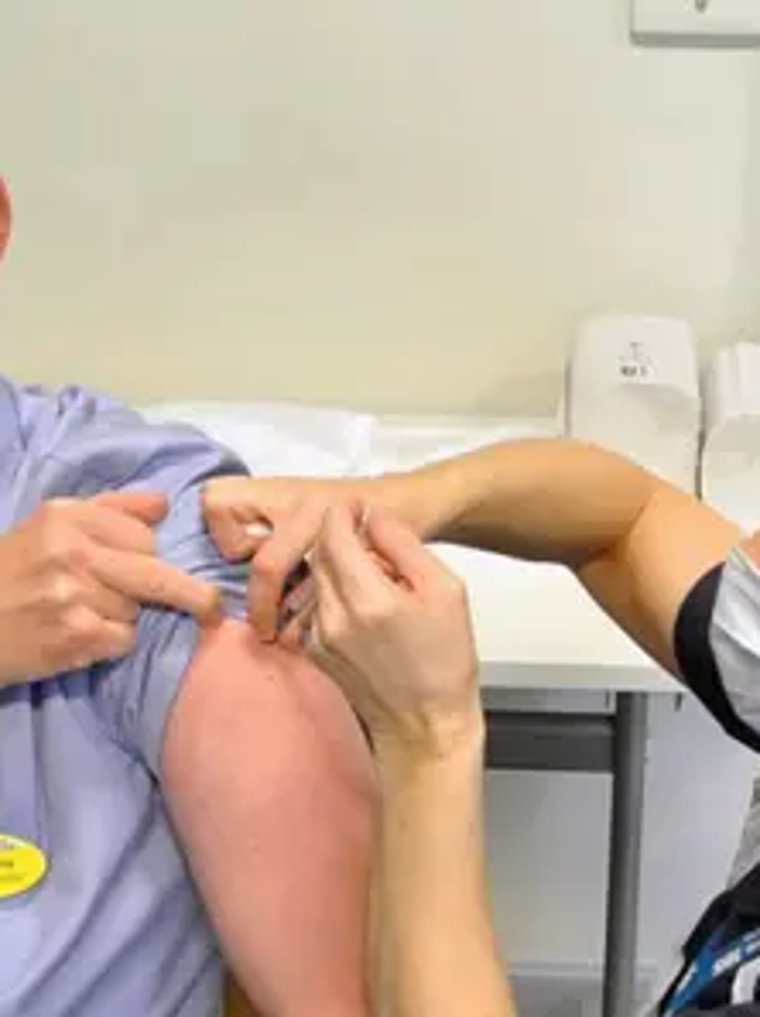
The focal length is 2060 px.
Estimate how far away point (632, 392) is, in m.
2.311
